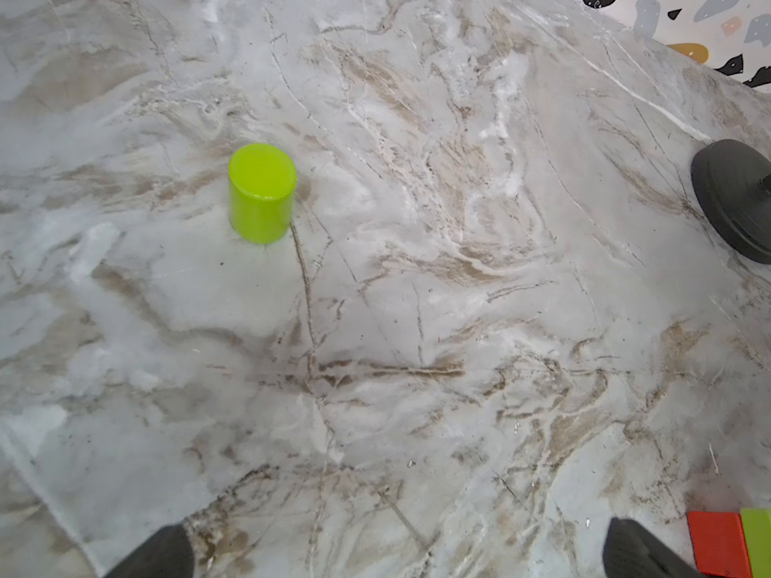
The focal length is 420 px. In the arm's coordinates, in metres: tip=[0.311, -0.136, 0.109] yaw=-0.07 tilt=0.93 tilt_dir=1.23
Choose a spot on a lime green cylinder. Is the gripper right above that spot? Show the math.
Lime green cylinder: at (262, 192)
Spot straight below the gripper: (320, 536)
Gap right in the image ≈ -0.042 m
Gap up in the image ≈ 0.130 m
Image right, in the arm's axes = (cos(yaw), sin(yaw)) = (cos(-0.07), sin(-0.07)) = (0.998, -0.070)
Image up, in the arm's axes = (-sin(yaw), cos(yaw)) = (0.070, 0.998)
Move = gap right * image right + gap up * image up = -0.042 * (0.998, -0.070) + 0.130 * (0.070, 0.998) = (-0.033, 0.133) m
Target = tip + move = (0.311, -0.136) + (-0.033, 0.133) = (0.278, -0.003) m
Length of the move = sqrt((-0.033)^2 + 0.133^2) = 0.137 m
Lined up (within 0.02 m)? 0.137 >= 0.02, so no
